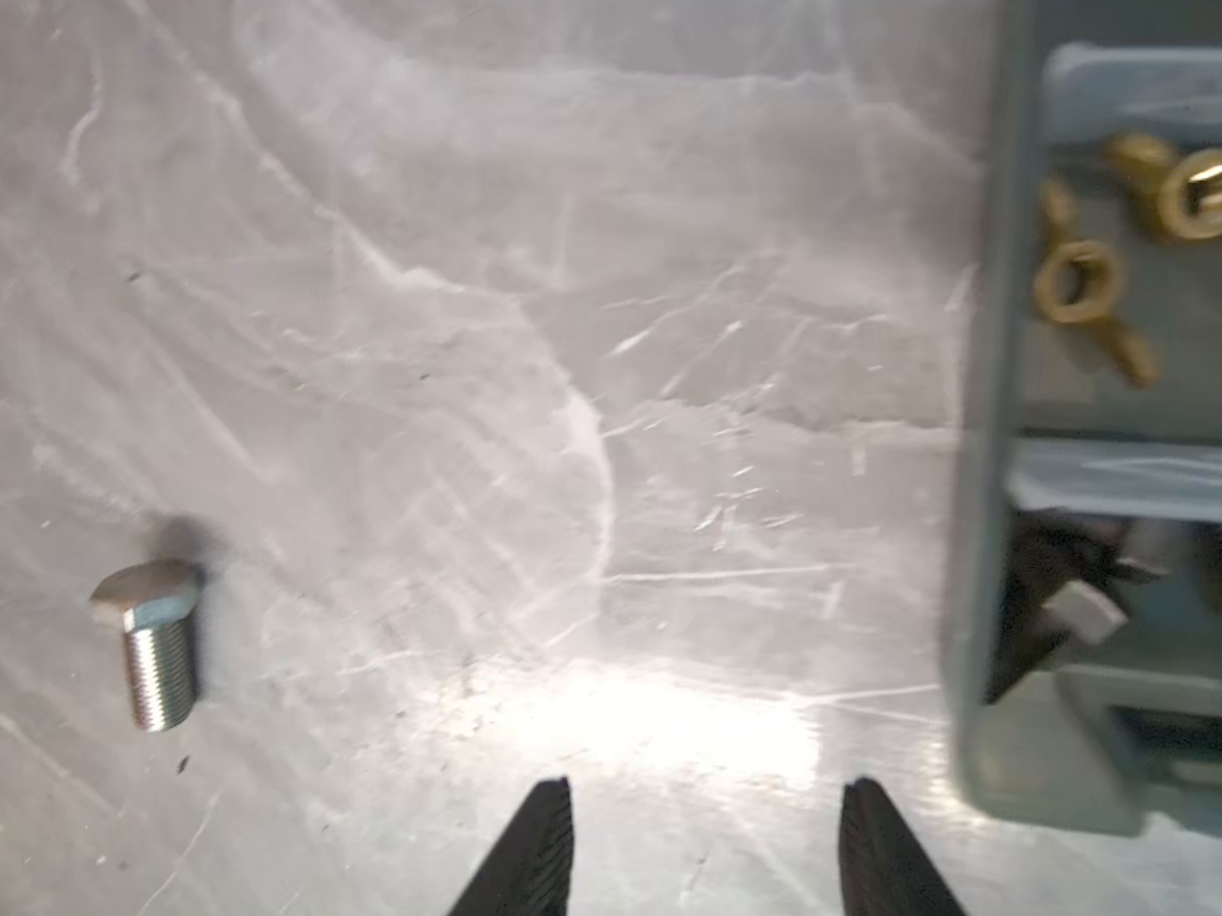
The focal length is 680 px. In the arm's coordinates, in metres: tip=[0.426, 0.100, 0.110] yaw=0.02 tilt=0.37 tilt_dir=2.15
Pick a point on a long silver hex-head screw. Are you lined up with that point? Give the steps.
Long silver hex-head screw: pixel (147, 595)
Going straight down, the gripper lands at: (769, 568)
Error right in the image ≈ -0.187 m
Error up in the image ≈ -0.013 m
Image right, in the arm's axes = (cos(yaw), sin(yaw)) = (cos(0.02), sin(0.02)) = (1.000, 0.020)
Image up, in the arm's axes = (-sin(yaw), cos(yaw)) = (-0.020, 1.000)
Move = error right * image right + error up * image up = -0.187 * (1.000, 0.020) + (-0.013) * (-0.020, 1.000) = (-0.187, -0.017) m
New position = tip + move = (0.426, 0.100) + (-0.187, -0.017) = (0.239, 0.083) m
Distance to move = sqrt((-0.187)^2 + (-0.017)^2) = 0.188 m
Lined up (within 0.02 m)? 0.188 >= 0.02, so no
